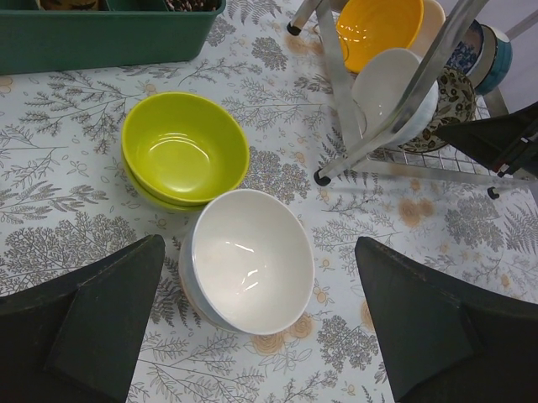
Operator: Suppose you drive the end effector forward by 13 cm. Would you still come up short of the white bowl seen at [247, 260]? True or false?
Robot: False
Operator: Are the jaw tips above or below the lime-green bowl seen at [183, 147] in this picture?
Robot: Below
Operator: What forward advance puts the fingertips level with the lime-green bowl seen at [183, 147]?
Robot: Approx. 17.4 cm
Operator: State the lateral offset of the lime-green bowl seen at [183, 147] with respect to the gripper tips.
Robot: Left by 7.9 cm
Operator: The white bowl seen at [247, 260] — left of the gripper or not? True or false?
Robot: True
